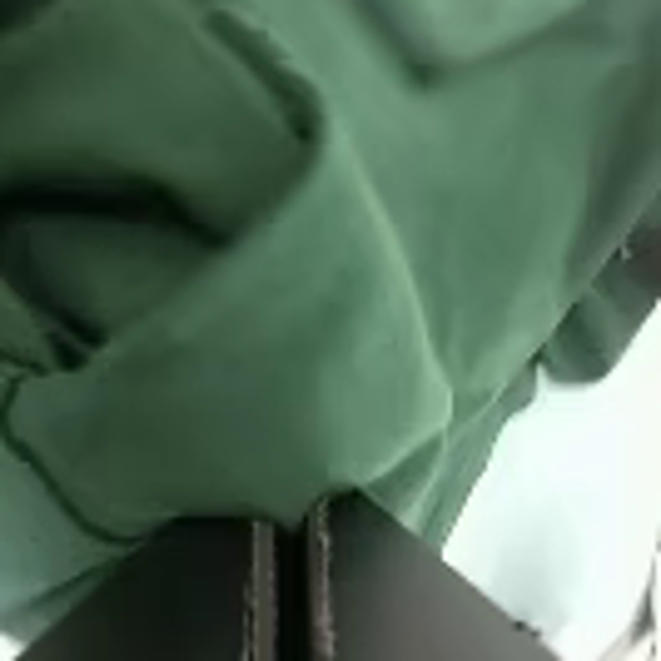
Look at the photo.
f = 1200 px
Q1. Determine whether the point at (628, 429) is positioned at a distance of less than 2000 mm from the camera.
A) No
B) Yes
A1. B

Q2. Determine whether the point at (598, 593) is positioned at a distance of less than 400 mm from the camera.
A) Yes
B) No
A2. B

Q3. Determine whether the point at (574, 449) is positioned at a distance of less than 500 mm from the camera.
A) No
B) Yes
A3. A

